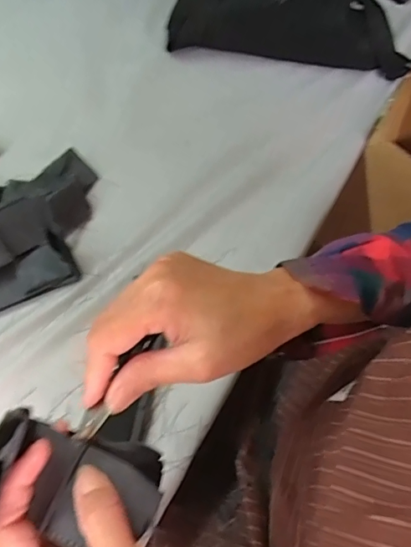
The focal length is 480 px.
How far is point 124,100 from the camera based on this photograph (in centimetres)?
60.1

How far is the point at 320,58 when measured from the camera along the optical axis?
0.622 meters

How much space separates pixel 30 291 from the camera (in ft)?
1.593

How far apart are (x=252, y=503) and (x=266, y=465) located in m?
0.046

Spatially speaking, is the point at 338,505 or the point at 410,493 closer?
the point at 410,493

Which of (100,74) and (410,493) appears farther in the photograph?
(100,74)

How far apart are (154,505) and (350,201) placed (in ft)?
1.457

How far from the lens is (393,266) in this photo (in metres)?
0.318

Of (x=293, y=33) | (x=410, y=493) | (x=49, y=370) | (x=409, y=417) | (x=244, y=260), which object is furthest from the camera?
(x=293, y=33)

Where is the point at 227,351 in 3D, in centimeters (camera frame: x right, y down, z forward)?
(1.2, 4.2, 25.7)

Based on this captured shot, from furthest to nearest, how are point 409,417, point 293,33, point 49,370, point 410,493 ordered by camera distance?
point 293,33, point 49,370, point 409,417, point 410,493

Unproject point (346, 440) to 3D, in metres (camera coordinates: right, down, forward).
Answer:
(0.086, 0.101, 0.291)

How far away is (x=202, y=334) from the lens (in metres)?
0.252

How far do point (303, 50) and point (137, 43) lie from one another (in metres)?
0.215

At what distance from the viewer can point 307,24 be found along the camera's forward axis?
1.961 feet

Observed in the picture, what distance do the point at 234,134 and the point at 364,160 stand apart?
0.519 feet

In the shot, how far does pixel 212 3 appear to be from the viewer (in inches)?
24.42

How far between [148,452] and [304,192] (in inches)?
15.56

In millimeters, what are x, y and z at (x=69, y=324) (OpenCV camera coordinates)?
(-138, 51, 482)

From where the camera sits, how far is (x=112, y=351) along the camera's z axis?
0.253 metres

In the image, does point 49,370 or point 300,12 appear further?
point 300,12

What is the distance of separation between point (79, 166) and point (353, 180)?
0.325m

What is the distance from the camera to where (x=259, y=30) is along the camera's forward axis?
61.1 centimetres
